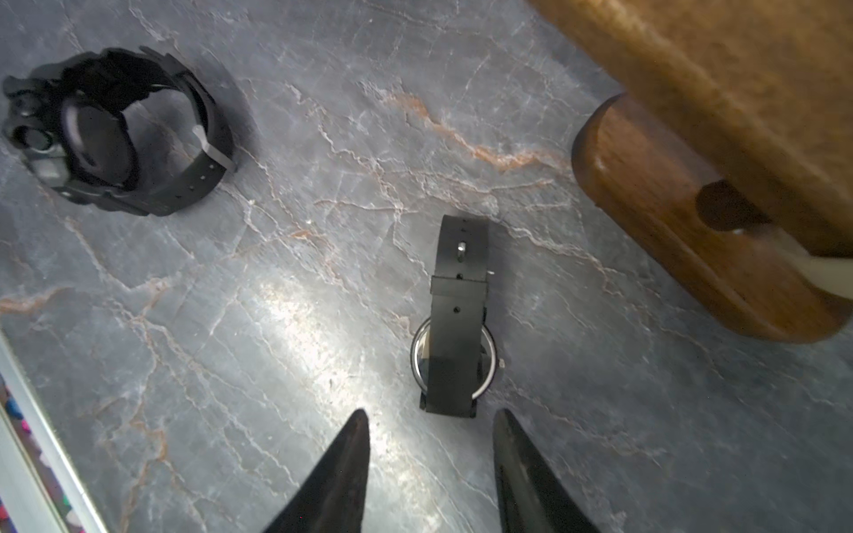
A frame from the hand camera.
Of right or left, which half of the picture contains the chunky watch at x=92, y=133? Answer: Left
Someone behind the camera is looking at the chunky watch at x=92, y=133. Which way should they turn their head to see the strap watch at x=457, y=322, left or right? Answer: Right
